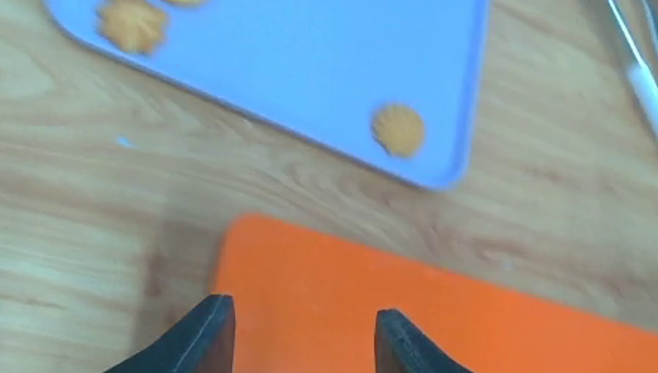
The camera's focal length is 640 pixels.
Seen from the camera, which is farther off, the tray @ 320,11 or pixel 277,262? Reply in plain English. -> The tray @ 320,11, I'd say.
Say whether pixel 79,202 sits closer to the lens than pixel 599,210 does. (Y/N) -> Y.
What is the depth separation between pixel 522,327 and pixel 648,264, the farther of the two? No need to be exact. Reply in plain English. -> Pixel 648,264 sits 173 mm further back.
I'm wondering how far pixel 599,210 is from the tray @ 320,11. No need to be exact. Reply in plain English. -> They're about 288 mm apart.
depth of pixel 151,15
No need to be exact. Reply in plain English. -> It's 407 mm away.
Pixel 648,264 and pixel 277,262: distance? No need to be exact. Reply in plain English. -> approx 379 mm
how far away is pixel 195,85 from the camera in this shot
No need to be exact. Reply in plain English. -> That's 408 mm.
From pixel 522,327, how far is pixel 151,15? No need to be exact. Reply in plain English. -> Just about 299 mm.
